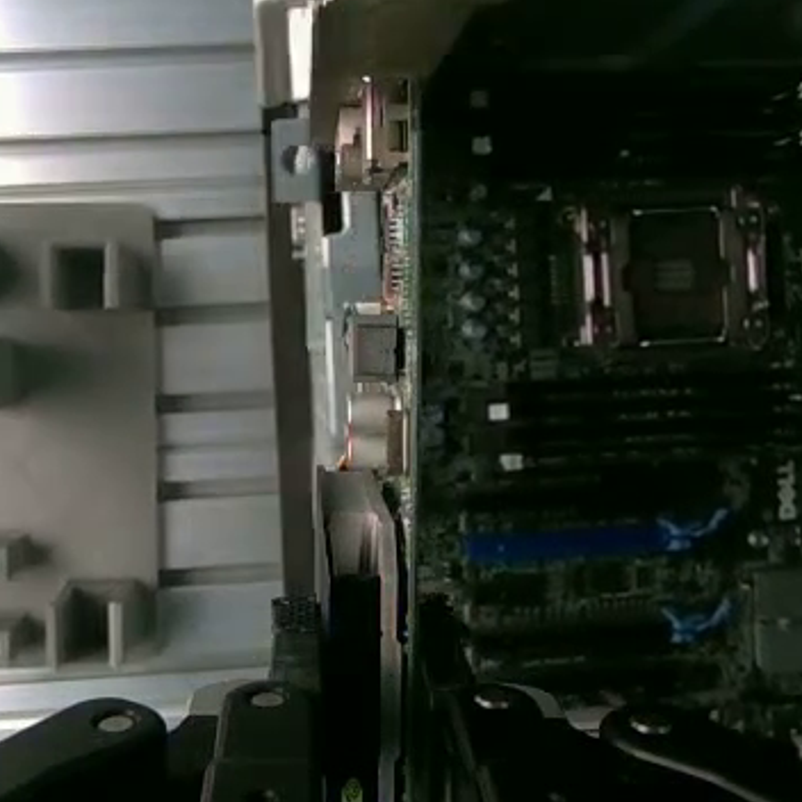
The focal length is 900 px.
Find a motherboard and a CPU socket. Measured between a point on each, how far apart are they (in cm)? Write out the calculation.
Motherboard: at (698, 449), depth ≈ 40.2 cm
CPU socket: at (673, 267), depth ≈ 40.1 cm
Difference in the image plane ≈ 8.3 cm
Depth difference = 40.2 - 40.1 = 0.1 cm
Straight-line distance = sqrt(difference in the image plane^2 + depth difference^2) = sqrt(8.3^2 + 0.1^2) = 8.3 cm
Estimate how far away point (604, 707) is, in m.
0.40
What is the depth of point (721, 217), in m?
0.40
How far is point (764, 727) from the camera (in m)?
0.41
